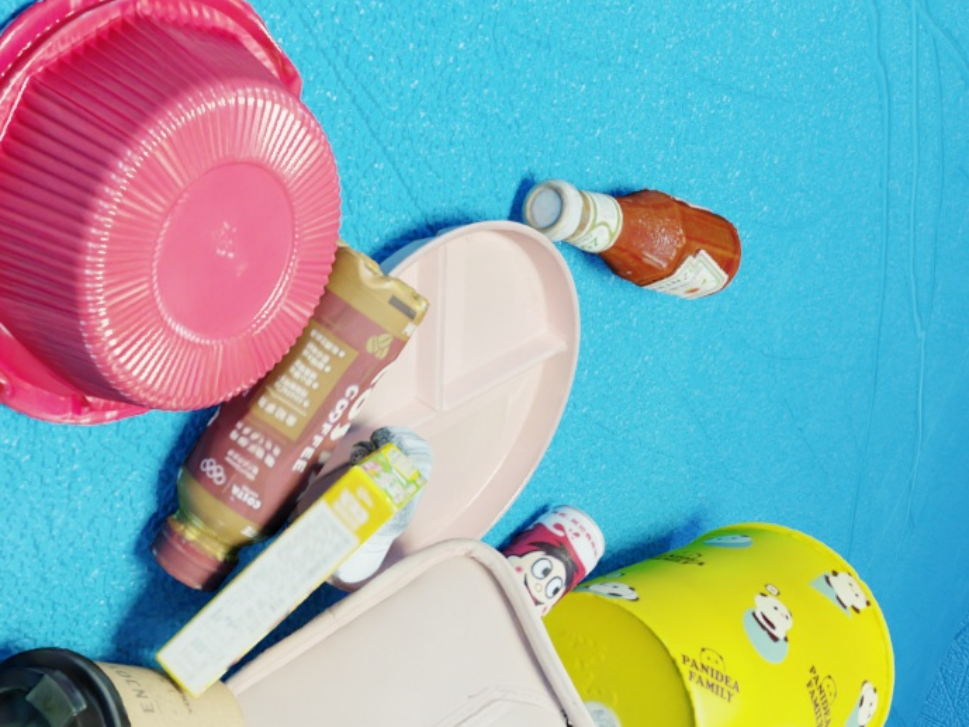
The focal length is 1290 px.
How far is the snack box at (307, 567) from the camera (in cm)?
63.6
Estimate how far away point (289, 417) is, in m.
0.585
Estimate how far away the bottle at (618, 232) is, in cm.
80.1
